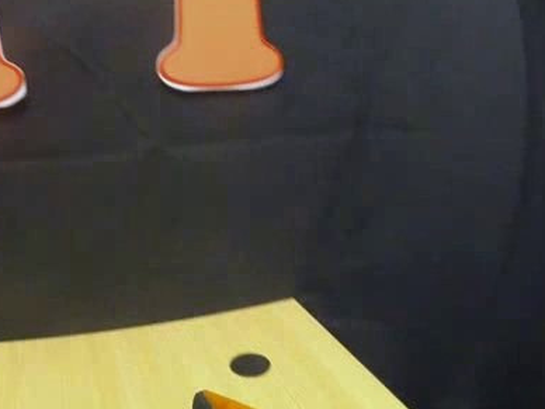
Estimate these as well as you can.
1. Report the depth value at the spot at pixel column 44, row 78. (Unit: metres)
0.462 metres
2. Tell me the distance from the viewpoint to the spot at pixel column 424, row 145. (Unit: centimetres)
76.1 centimetres
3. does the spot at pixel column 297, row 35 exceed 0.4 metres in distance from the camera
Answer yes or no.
yes
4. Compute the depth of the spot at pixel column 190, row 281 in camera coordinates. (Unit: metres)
0.681 metres
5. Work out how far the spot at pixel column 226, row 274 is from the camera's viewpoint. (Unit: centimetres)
70.7 centimetres
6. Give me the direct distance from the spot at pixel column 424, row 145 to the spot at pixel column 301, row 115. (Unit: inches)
10.2 inches
